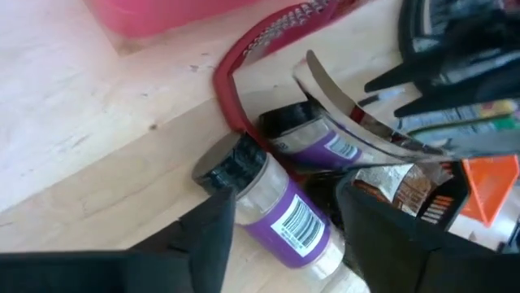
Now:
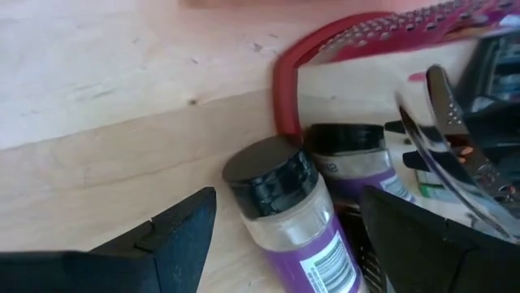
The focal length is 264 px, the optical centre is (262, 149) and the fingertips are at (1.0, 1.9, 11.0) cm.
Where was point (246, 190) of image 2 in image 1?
[210, 182]
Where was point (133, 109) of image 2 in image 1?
[107, 146]
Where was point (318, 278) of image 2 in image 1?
[290, 235]
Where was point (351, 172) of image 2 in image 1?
[299, 145]
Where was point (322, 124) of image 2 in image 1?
[267, 112]
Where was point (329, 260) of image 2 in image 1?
[294, 218]
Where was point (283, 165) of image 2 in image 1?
[231, 155]
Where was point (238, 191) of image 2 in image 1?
[205, 185]
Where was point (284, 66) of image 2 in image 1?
[220, 76]
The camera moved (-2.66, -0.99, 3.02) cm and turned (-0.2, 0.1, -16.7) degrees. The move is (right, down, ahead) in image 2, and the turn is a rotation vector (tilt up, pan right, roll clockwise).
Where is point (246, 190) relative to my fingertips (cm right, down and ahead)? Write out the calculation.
Match in image 1: (210, 182)
Lens distortion: small
Without the rotation = (210, 182) rotated by (0.2, -0.1, 16.7) degrees = (202, 165)
Shift in x = 202 - 246 = -44 px
Pixels from centre = 202 - 262 = -60 px
Depth = (focal length × move right - pixels from centre × move ahead) / shift = (264 × (-2.66) - (-60) × 3.02) / (-44) = (-702.24 - (-181.2)) / (-44) = -521.04 / (-44) = 11.8 cm
Right of the camera = (x - centre x) × depth / focal length = (246 - 262) × 11.8 / 264 = -0.7 cm
Down from the camera = (y - centre y) × depth / focal length = (190 - 149) × 11.8 / 264 = 1.8 cm
Offset = (right, down, depth) - fingertips = (-0.7, 1.8, 11.8) - (1.0, 1.9, 11.0) = (-1.7, -0.1, 0.8) cm
Between the fingers? maybe
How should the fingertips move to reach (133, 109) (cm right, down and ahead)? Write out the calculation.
Match in image 1: (107, 146)
Lens distortion: small, but there's too little parallax to triangulate reliably
Estimated depth ≈ 12.3 cm
Right of the camera = (x - centre x) × depth / focal length = (133 - 262) × 12.3 / 264 = -6.0 cm
Down from the camera = (y - centre y) × depth / focal length = (109 - 149) × 12.3 / 264 = -1.9 cm
Offset = (right, down, depth) - fingertips = (-6.0, -1.9, 12.3) - (1.0, 1.9, 11.0) = (-7.0, -3.8, 1.3) cm
Between the fingers? no
